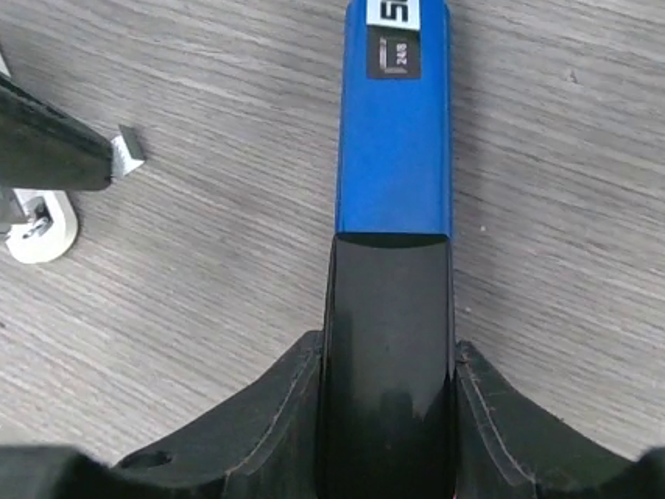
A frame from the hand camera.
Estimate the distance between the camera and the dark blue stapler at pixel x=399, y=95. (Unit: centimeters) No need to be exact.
14 centimeters.

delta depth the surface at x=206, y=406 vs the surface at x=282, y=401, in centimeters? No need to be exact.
13 centimeters.

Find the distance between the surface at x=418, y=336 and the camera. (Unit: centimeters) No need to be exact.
12 centimeters.

